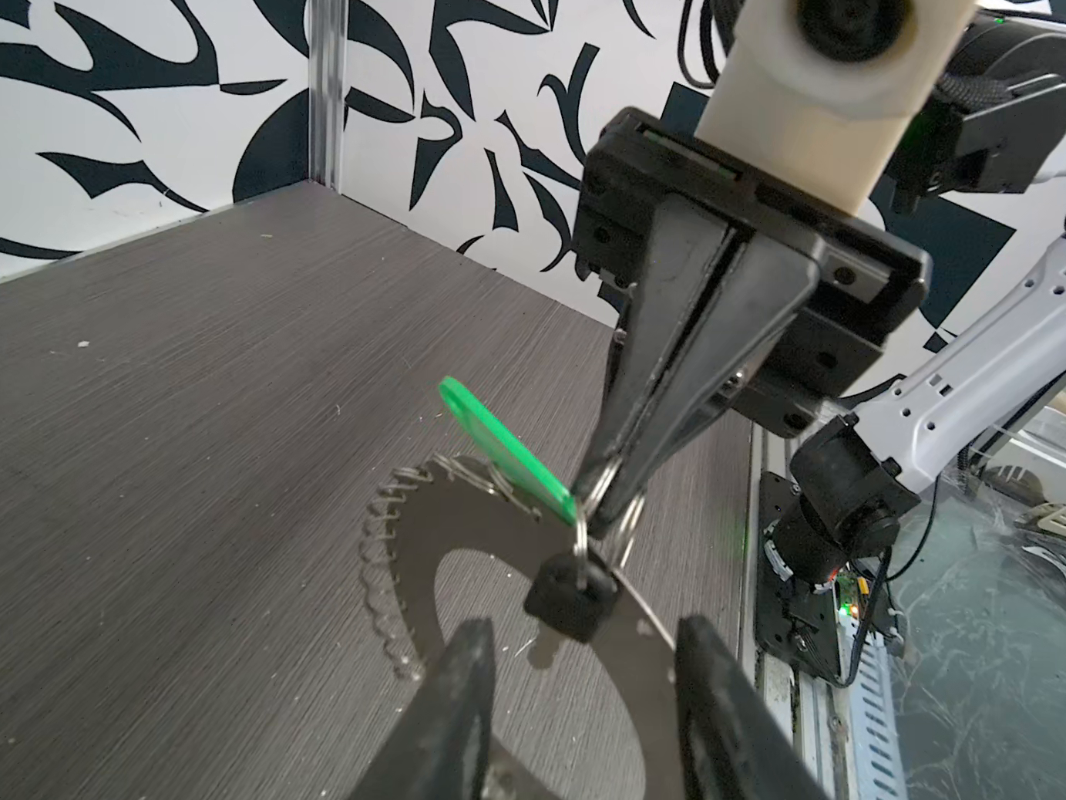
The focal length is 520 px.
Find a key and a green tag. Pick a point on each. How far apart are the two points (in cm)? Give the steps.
Key: at (574, 610), depth ≈ 10.8 cm
Green tag: at (554, 494), depth ≈ 10.8 cm
Difference across the image ≈ 2.3 cm
Depth difference = 10.8 − 10.8 = 0.0 cm
Straight-line distance = √(difference across the image² + depth difference²) = √(2.3² + 0.0²) = 2.3 cm
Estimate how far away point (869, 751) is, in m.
0.383
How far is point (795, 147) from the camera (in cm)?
13.8
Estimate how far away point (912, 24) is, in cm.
8.2
